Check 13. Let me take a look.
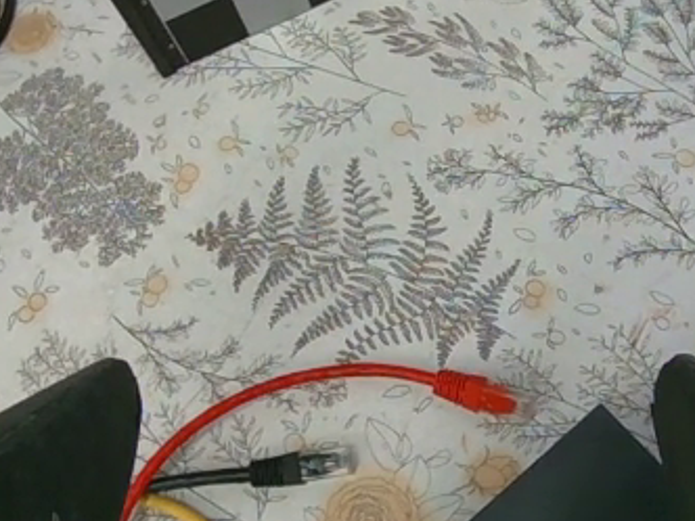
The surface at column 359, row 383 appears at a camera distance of 39.7 centimeters.
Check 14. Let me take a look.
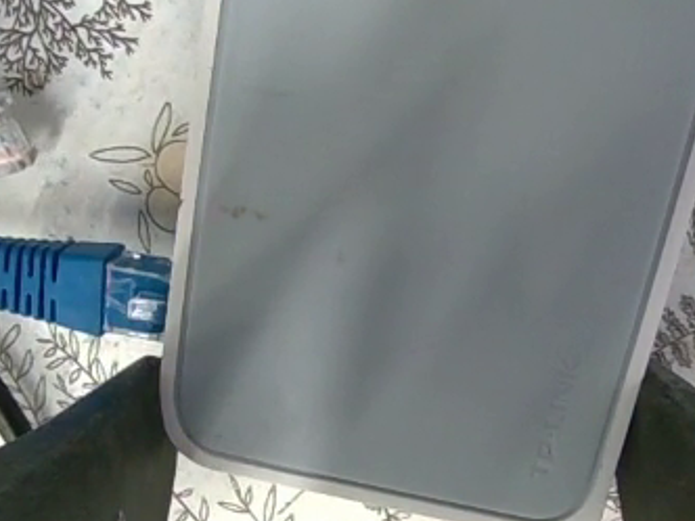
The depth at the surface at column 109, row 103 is 15.4 centimeters.
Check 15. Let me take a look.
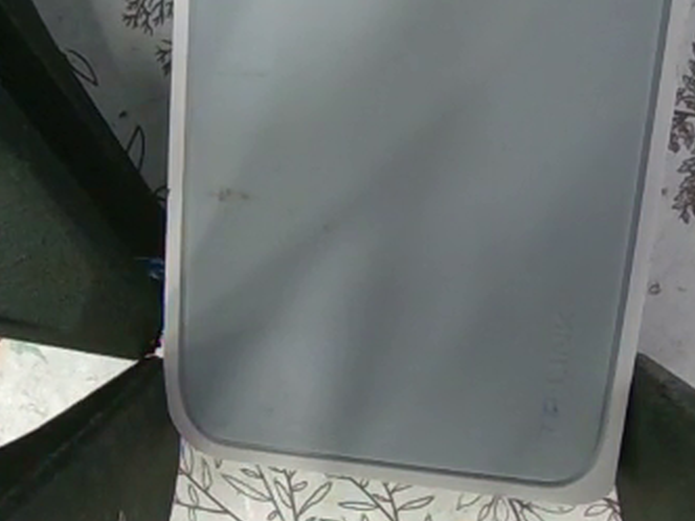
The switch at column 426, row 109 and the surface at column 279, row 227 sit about 2.7 centimeters from each other.
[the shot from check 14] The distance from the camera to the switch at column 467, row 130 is 12.0 centimeters.
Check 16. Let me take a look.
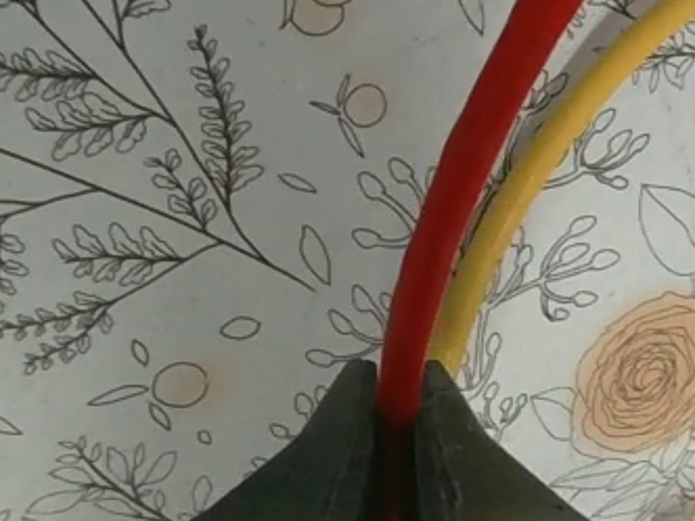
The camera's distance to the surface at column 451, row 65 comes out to 14.0 centimeters.
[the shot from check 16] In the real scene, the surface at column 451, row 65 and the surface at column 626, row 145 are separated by 3.8 centimeters, point to point.
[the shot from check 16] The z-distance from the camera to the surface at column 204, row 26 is 12.6 centimeters.
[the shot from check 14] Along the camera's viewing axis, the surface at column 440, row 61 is 11.8 centimeters out.
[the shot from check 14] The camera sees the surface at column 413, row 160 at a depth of 12.2 centimeters.
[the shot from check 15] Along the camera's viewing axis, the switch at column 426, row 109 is 12.3 centimeters out.
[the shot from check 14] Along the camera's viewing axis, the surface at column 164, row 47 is 15.0 centimeters out.
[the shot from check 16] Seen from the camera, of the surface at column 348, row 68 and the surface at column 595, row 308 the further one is the surface at column 595, row 308.
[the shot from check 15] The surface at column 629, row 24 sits 11.7 centimeters from the camera.
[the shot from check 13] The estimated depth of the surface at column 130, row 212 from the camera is 45.6 centimeters.
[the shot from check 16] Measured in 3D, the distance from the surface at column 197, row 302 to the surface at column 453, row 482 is 6.6 centimeters.
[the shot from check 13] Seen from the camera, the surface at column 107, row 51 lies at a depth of 50.0 centimeters.
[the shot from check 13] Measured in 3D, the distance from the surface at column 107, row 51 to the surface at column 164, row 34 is 5.5 centimeters.
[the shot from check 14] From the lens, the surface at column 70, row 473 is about 10.1 centimeters away.
